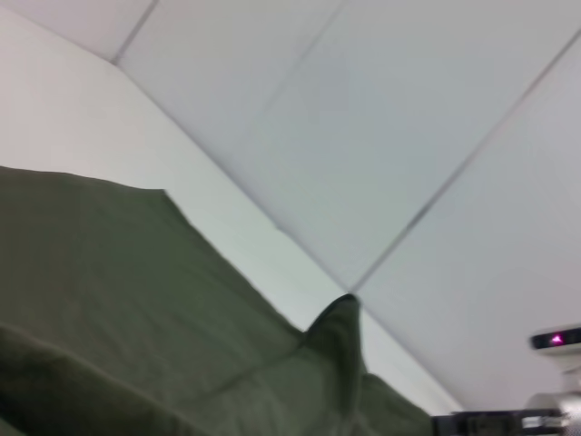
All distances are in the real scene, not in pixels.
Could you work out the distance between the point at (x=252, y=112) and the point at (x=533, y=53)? The real-world distance between the point at (x=252, y=112) and the point at (x=533, y=53) is approximately 51.9 cm.
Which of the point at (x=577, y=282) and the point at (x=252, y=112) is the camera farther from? In this photo, of the point at (x=577, y=282) and the point at (x=252, y=112), the more distant one is the point at (x=252, y=112).
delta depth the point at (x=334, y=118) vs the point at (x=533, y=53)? The point at (x=334, y=118) is farther from the camera than the point at (x=533, y=53) by 14.5 cm.
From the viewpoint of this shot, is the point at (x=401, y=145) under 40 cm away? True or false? False
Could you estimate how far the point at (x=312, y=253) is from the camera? Relative to the camera, the point at (x=312, y=253) sits at a depth of 102.7 cm.
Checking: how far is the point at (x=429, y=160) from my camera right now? In this image, the depth of the point at (x=429, y=160) is roughly 95.5 cm.
